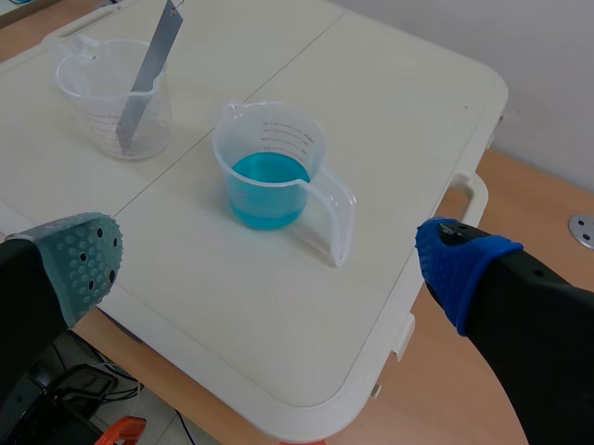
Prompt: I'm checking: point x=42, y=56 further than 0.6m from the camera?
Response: Nope

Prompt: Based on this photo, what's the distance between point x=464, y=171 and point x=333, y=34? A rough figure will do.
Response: The direct distance between point x=464, y=171 and point x=333, y=34 works out to 0.28m.

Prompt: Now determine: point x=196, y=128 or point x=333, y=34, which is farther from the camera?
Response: Comparing point x=196, y=128 with point x=333, y=34, the object at greater depth is point x=333, y=34.

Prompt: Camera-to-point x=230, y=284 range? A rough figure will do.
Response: The range from the camera to point x=230, y=284 is 0.32m.

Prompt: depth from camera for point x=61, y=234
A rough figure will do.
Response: The camera depth at point x=61, y=234 is 0.09m.

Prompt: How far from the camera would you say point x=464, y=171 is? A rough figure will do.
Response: The camera is separated from point x=464, y=171 by 0.42m.

